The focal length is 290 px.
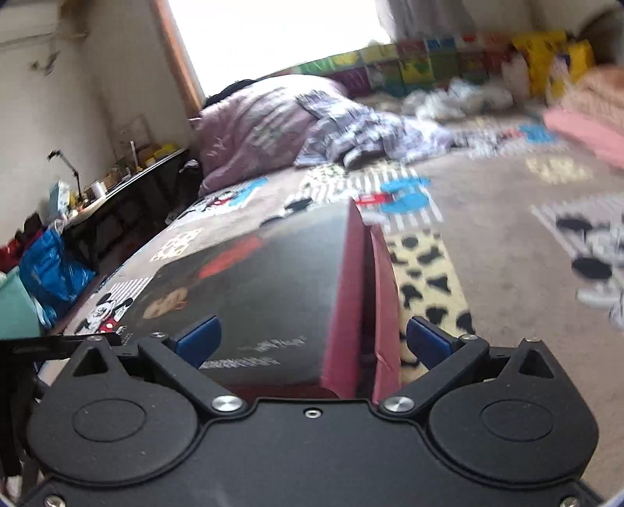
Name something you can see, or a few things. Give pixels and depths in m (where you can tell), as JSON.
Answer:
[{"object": "lid", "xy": [254, 289]}, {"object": "cluttered desk", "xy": [117, 187], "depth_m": 1.195}, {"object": "blue bag", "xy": [51, 269]}]

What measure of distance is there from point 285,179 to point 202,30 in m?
1.350

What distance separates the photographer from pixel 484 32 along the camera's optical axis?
99.5 centimetres

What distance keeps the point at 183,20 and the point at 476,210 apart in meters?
1.986

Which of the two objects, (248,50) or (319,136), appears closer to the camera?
(319,136)

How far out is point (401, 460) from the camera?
0.040 metres

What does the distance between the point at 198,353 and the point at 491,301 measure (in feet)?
0.993

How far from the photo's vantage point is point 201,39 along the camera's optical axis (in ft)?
4.425

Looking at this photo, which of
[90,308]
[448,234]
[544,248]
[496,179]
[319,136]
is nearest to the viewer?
[544,248]

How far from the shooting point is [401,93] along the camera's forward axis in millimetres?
1334

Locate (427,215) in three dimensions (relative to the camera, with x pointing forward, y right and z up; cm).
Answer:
(47.1, 19.6, 6.4)

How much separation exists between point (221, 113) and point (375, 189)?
2.911 ft

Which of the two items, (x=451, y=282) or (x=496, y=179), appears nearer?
(x=451, y=282)

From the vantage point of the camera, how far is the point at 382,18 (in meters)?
1.094

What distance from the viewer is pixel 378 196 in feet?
1.954

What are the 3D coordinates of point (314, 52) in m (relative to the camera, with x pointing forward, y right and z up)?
(1.321, 0.002, 1.094)

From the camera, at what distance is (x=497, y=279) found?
0.300 m

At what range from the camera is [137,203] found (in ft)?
6.232
